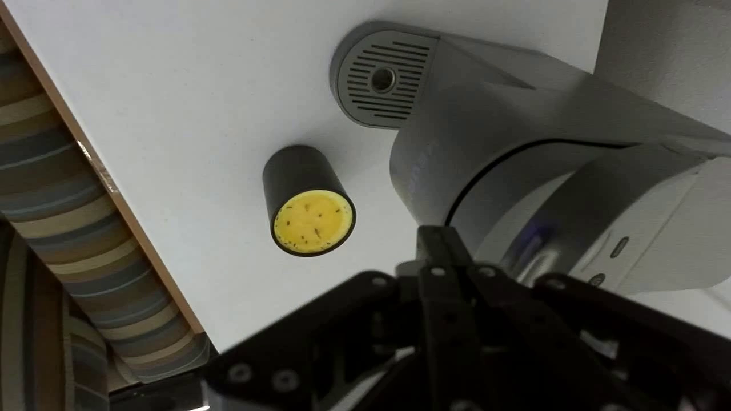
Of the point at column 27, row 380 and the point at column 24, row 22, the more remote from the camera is the point at column 27, row 380.
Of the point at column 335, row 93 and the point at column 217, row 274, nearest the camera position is the point at column 335, row 93.
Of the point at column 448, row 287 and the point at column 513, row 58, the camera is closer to the point at column 448, row 287.
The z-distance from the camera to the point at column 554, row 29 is 50 cm.
